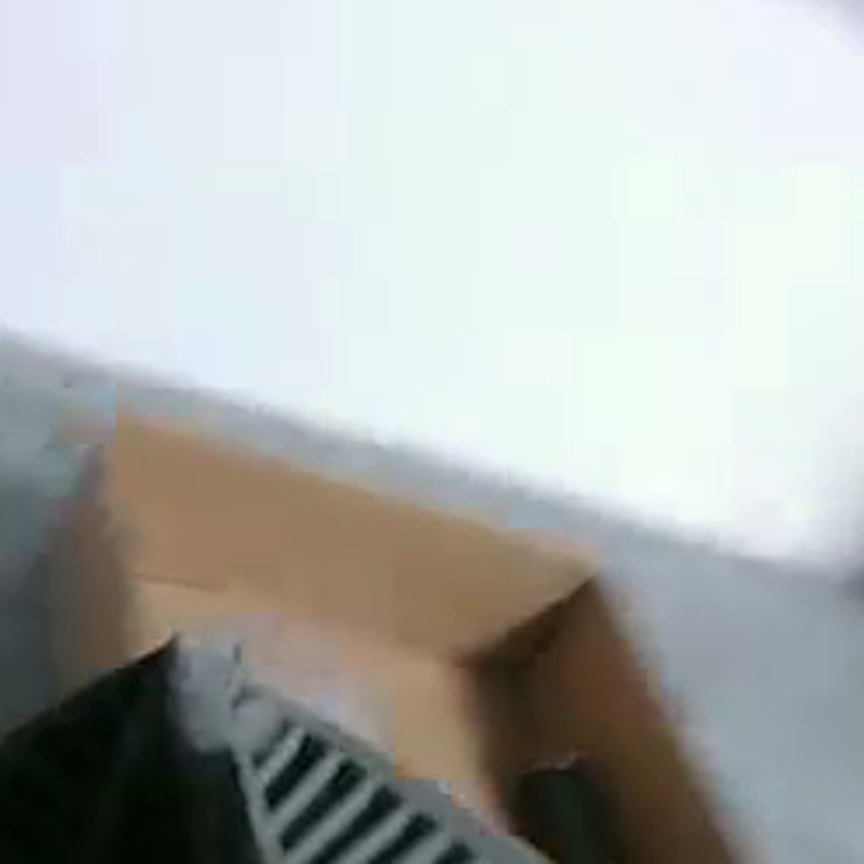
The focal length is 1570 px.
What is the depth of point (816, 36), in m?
0.499
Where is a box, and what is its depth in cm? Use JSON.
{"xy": [459, 638], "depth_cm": 45.5}
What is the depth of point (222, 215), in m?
0.490
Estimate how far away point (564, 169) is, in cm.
50.8
